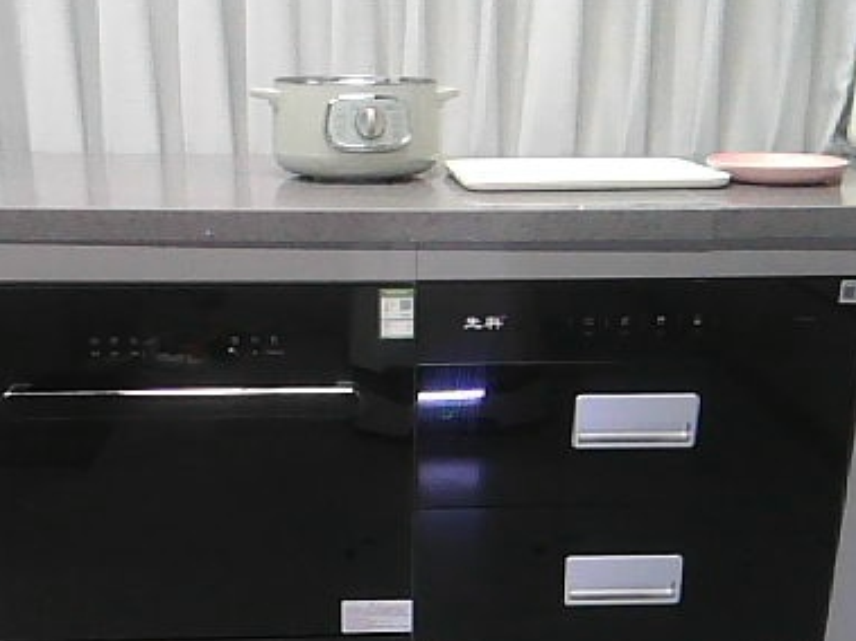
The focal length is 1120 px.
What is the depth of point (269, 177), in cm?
164.0
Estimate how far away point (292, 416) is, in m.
1.445
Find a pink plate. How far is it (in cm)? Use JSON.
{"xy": [764, 168], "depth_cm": 156.6}
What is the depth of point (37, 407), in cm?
141.6
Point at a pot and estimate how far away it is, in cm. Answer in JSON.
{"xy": [344, 127], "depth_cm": 152.3}
